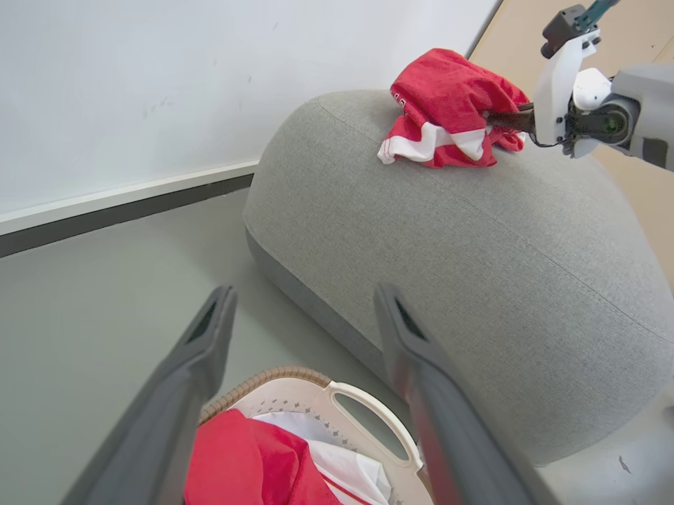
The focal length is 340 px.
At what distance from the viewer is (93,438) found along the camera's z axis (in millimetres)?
325

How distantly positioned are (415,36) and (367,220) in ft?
2.717

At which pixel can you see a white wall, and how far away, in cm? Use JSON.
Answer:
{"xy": [59, 84], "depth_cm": 36.6}

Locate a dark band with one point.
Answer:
[22, 243]

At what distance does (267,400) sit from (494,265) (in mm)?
277

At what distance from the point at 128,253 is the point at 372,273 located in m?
0.397

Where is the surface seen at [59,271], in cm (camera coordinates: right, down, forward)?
(-40.3, 2.6, 44.5)

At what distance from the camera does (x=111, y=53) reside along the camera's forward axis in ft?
1.300

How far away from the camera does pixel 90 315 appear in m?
0.421

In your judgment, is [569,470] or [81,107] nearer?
[81,107]

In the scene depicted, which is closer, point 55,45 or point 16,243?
point 55,45

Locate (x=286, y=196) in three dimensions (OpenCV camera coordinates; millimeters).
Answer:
(-69, -77, 467)

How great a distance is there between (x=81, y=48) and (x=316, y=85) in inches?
20.39

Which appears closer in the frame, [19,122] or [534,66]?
[19,122]

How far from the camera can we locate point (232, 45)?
54.2 centimetres

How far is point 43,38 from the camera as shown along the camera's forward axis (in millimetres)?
327

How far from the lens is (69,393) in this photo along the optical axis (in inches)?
13.51

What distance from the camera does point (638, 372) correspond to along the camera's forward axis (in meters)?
0.355

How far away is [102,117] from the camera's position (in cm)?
43.4
